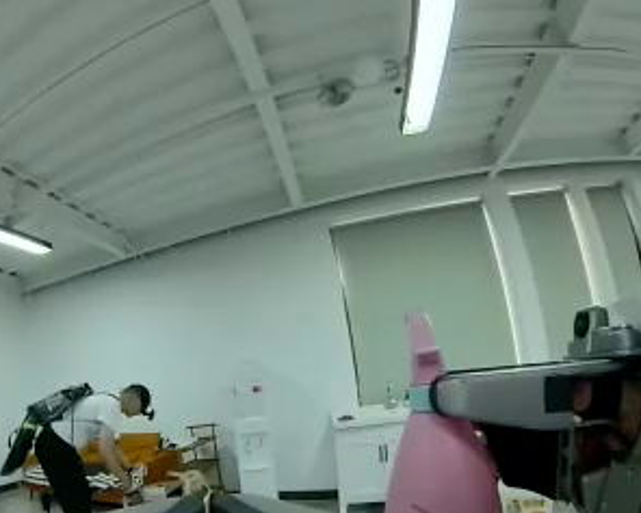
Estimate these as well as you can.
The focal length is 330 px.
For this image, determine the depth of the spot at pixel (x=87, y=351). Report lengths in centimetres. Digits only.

294

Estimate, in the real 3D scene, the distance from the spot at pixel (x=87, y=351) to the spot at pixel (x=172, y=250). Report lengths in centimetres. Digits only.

158

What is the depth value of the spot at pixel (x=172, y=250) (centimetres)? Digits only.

332

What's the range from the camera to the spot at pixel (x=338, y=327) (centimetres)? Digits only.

307

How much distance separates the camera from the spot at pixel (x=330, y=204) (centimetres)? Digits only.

345

